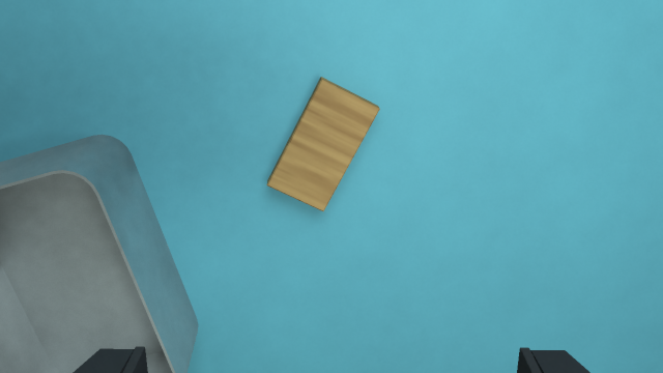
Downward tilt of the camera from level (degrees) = 71 degrees
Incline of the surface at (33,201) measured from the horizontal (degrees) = 0 degrees
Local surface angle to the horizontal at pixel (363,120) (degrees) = 0 degrees
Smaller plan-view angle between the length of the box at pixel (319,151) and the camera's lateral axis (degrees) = 62 degrees
